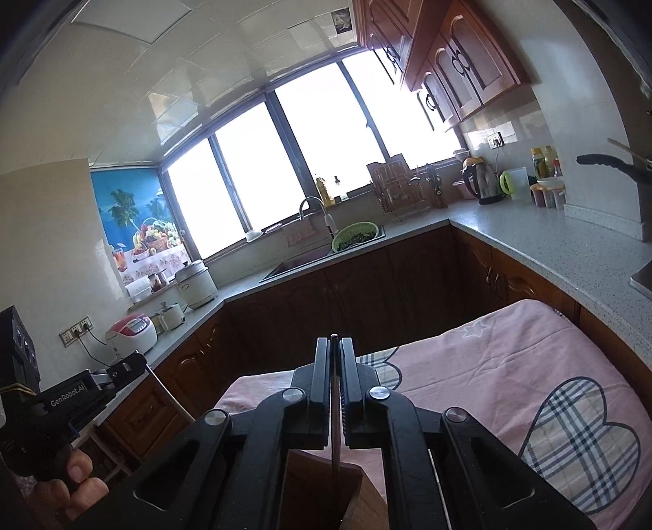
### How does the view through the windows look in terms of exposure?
Overexposed, bright white

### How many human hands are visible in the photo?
One

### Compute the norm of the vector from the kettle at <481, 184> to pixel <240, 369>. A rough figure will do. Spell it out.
One hundred sixty-three centimetres.

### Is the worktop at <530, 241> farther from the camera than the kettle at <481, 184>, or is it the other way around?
The kettle.

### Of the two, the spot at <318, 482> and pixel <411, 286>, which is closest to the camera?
The spot at <318, 482>.

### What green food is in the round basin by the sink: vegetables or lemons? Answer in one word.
Vegetables

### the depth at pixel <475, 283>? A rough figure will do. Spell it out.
Ninety-one centimetres.

